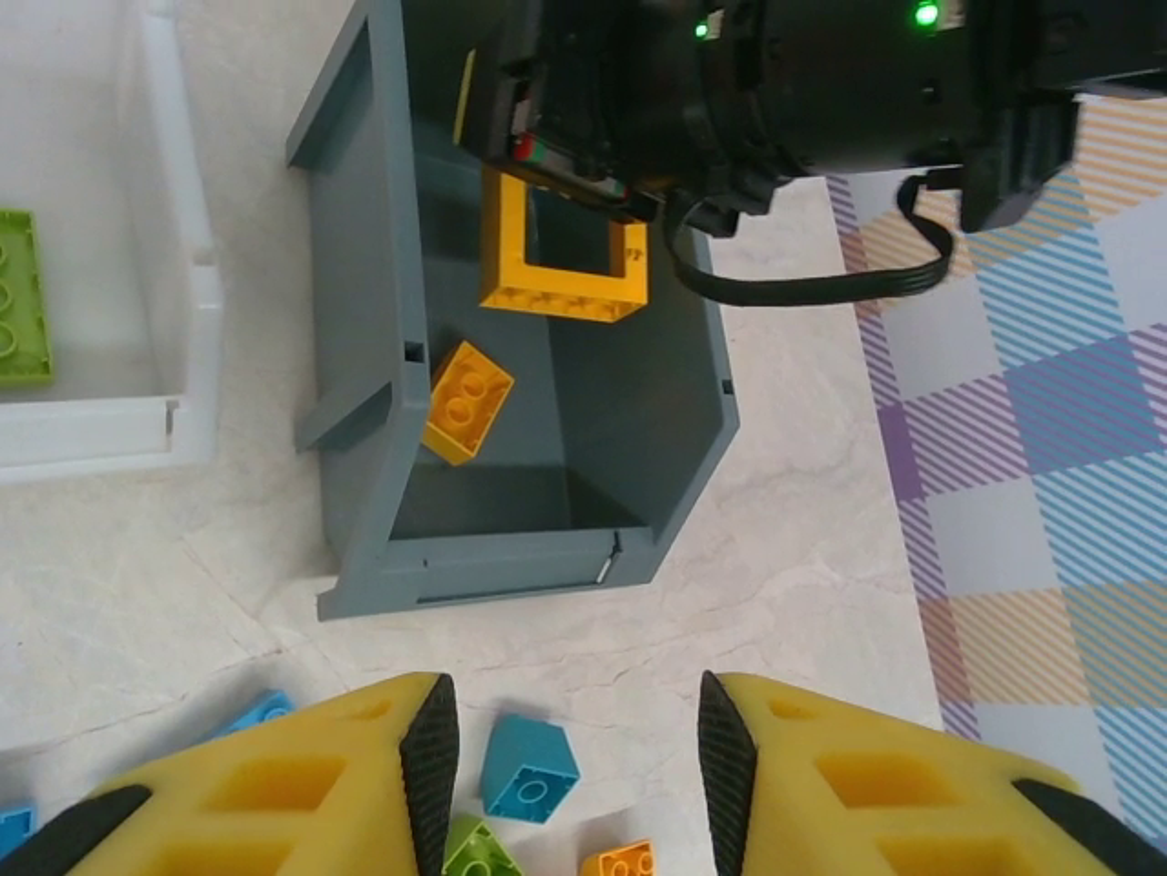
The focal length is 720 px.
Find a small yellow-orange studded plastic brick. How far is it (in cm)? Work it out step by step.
Pixel: (471, 387)
Opposite edges: (437, 453), (486, 357)
Size in pixels = sqrt((486 - 437)^2 + (453 - 357)^2) = 108 px
Actual size: about 5.2 cm
Distance = focal length * actual size / size in pixels = 720 * 5.2 / 108 = 34.7 cm
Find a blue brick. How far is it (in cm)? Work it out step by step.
Pixel: (529, 771)
Opposite edges: (484, 762), (579, 778)
Size in pixels = sqrt((579 - 484)^2 + (778 - 762)^2) = 96 px
Actual size: about 4.3 cm
Distance = focal length * actual size / size in pixels = 720 * 4.3 / 96 = 32.2 cm
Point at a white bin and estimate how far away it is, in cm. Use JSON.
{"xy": [95, 114], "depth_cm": 28.7}
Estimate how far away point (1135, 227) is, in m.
0.51
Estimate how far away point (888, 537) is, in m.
0.56
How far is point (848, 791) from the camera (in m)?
0.07
